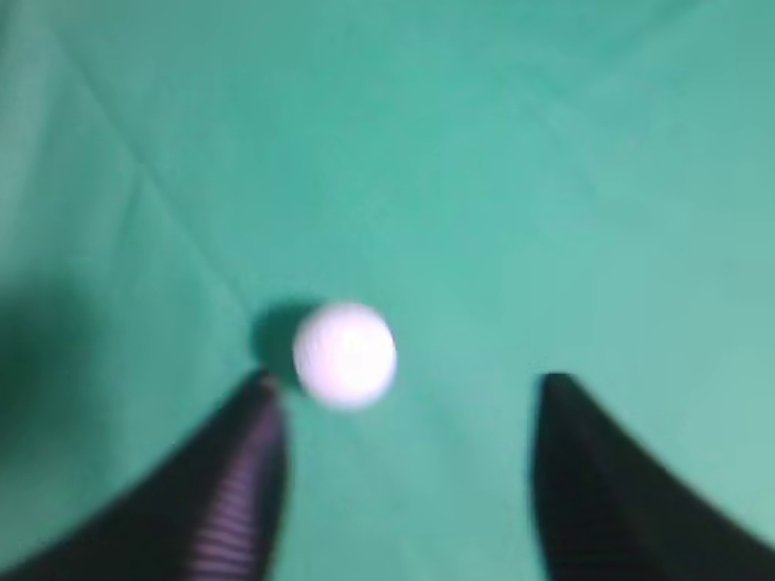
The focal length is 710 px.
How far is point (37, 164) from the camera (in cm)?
38.7
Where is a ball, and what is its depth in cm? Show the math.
Pixel: (345, 346)
Edges: (294, 356), (396, 356)
Apparent span = 396 - 294 = 102 px
Real span: about 4.3 cm
Depth = focal length * real span / apparent span = 710 * 4.3 / 102 = 29.9 cm
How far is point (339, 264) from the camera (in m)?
0.355
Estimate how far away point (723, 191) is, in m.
0.356
